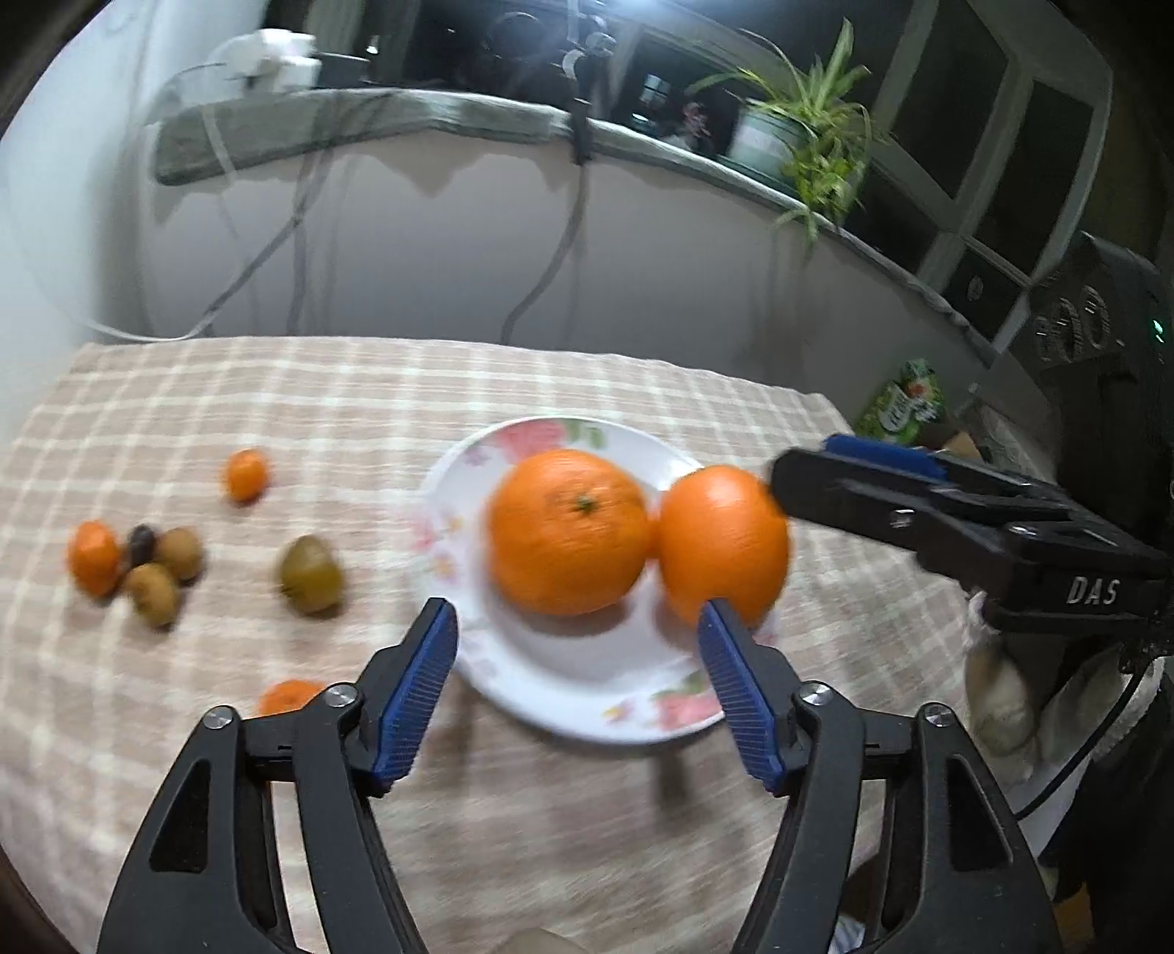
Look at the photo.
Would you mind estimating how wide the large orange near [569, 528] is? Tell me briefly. The large orange near [569, 528]: about 6.6 cm.
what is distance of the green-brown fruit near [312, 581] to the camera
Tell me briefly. Close to 15.8 cm.
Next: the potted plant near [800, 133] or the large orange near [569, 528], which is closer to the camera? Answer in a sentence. The large orange is the nearer one.
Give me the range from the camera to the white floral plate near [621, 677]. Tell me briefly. Estimated at 18.1 cm.
